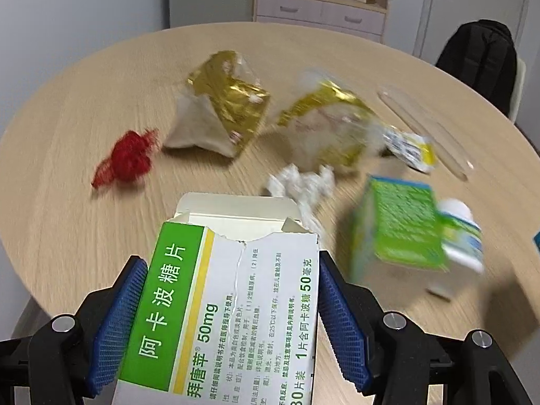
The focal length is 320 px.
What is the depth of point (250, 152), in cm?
30.1
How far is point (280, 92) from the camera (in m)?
0.408
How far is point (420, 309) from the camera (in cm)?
17.2
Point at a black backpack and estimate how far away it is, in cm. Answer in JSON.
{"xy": [480, 54], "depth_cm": 79.0}
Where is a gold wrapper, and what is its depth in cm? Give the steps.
Position in the image: (240, 103)
Endpoints: (207, 59), (257, 129)
Size in the image = √((257 - 207)² + (129 - 59)²) = 86 px
Real size ≈ 8.8 cm
Depth = focal length × real size / size in the image = 320 × 8.8 / 86 = 32.7 cm
